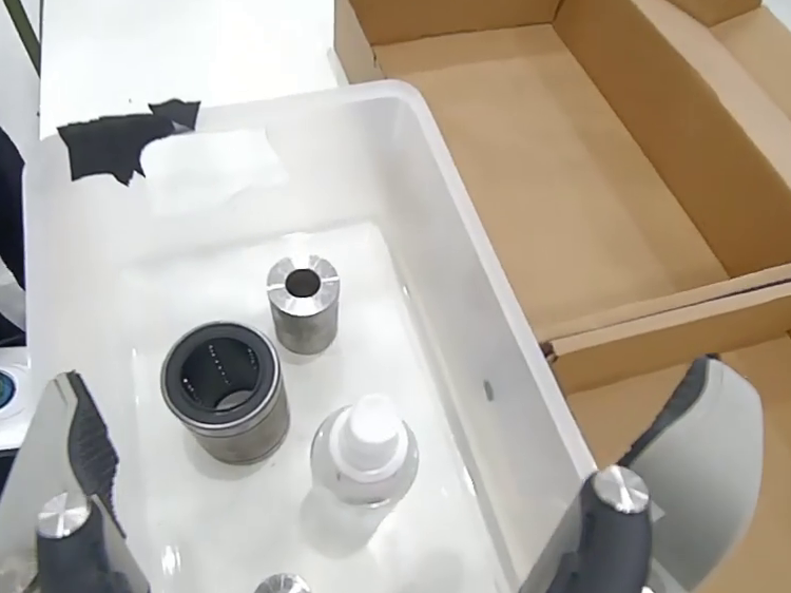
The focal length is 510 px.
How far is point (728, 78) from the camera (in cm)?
37.5
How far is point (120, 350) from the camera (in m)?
0.29
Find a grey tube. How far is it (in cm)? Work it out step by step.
Pixel: (305, 307)
Edge pixels: (270, 305), (338, 305)
Size in the image = 338 - 270 = 68 px
Real size ~ 3.4 cm
Depth = focal length * real size / size in the image = 510 * 3.4 / 68 = 25.5 cm
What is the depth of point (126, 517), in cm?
25.2
